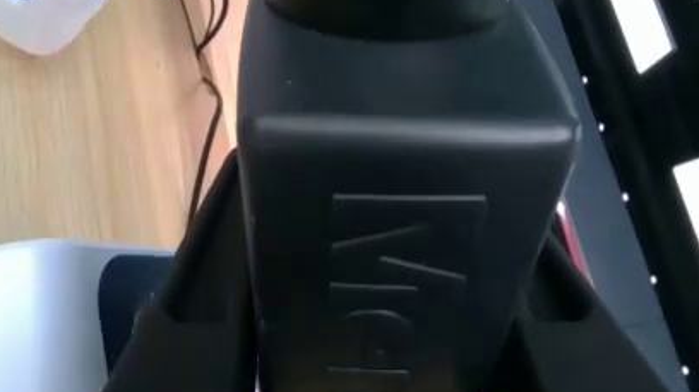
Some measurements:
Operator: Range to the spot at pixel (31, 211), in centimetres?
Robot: The depth is 19.3 cm.
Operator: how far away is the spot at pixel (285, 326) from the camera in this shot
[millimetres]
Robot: Maybe 72 mm.
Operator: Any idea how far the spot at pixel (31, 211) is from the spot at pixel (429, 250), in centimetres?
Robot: Roughly 17.8 cm in a straight line.
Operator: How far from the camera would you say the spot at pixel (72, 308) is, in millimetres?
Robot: 106 mm or so.
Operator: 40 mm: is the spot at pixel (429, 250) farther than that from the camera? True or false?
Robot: True
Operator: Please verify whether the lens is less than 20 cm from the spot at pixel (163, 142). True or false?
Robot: False
